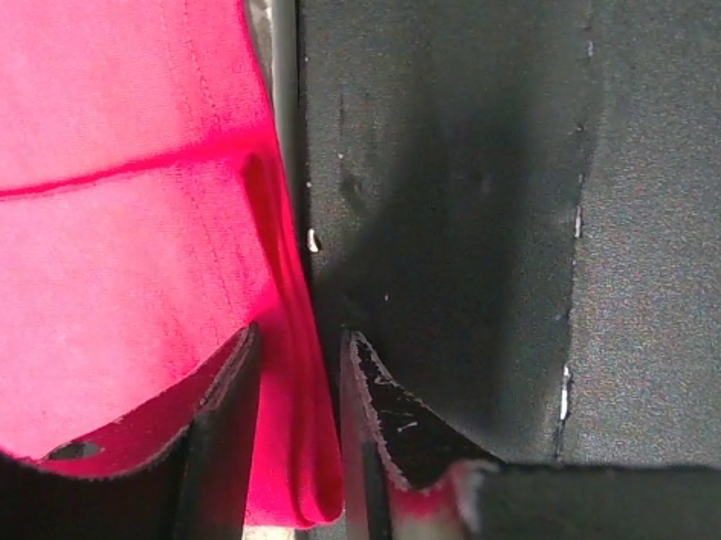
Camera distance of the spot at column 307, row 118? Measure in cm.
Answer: 13.8cm or so.
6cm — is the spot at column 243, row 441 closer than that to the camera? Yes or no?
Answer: no
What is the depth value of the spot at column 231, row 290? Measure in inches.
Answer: Roughly 5.9in from the viewpoint.
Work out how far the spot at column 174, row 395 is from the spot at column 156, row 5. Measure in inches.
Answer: Approximately 3.8in.
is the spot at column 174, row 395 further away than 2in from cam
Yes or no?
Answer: yes
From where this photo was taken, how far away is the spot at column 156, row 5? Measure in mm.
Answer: 140mm or so.
